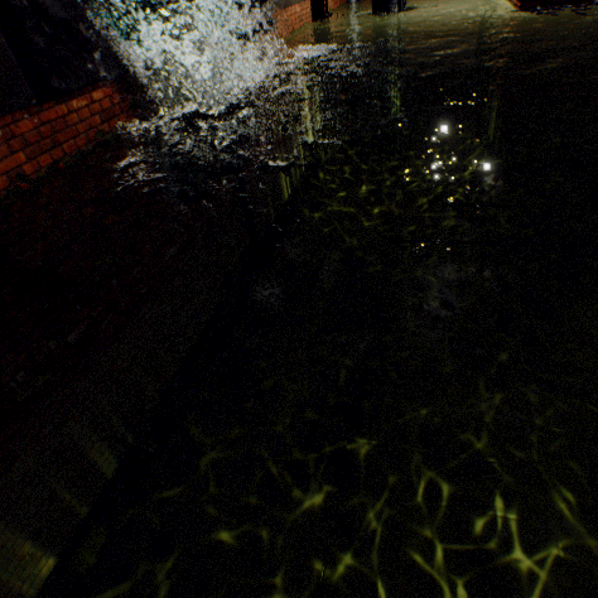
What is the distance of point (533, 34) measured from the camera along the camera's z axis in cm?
777

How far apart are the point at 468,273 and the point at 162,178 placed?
6.07 m

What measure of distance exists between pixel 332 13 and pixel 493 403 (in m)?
12.0

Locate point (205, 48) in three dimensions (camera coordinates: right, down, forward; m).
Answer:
(-1.38, -3.78, 6.05)

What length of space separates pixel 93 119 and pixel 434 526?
579 cm

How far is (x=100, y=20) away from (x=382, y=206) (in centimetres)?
754

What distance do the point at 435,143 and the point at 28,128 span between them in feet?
39.5

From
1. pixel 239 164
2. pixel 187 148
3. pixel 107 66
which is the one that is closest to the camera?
pixel 107 66

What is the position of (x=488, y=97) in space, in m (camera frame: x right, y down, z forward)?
(5.59, -5.92, 11.29)

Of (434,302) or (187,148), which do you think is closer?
(187,148)

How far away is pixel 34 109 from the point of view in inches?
139

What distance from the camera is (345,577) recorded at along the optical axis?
4412mm

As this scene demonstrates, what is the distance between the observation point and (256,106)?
7.61 meters

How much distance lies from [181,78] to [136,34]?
1278 mm

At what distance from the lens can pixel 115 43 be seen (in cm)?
416

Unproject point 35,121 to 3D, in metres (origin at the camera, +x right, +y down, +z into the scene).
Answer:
(-2.22, -1.52, 3.54)

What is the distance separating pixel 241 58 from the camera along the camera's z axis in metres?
6.90

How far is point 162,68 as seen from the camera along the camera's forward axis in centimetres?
530

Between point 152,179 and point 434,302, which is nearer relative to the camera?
point 152,179

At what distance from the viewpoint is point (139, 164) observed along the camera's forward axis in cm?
476

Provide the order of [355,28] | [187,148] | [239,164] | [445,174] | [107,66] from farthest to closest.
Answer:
1. [355,28]
2. [445,174]
3. [239,164]
4. [187,148]
5. [107,66]

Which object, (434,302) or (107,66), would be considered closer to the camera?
(107,66)

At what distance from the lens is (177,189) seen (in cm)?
548
